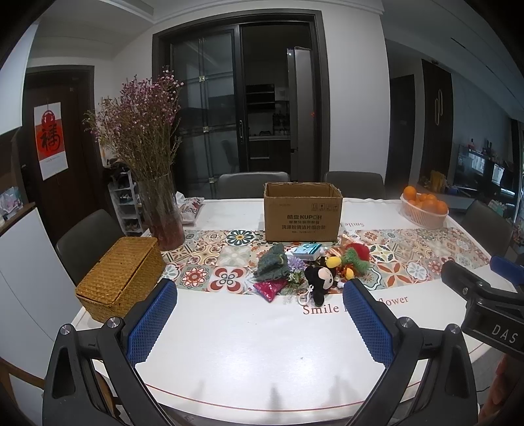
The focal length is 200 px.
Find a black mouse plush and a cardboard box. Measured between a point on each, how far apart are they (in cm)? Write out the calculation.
Black mouse plush: pixel (319, 277), depth ≈ 41.5 cm
Cardboard box: pixel (299, 212), depth ≈ 57.7 cm
Offset across the image ≈ 15.1 cm
Depth offset = 57.7 − 41.5 = 16.2 cm
Straight-line distance = √(offset across the image² + depth offset²) = √(15.1² + 16.2²) = 22.1 cm
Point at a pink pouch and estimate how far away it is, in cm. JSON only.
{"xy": [268, 289], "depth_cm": 44.2}
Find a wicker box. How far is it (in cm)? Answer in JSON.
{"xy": [130, 269], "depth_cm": 39.7}
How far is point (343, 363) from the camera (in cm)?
28.0
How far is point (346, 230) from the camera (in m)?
0.676
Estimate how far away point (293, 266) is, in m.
0.458
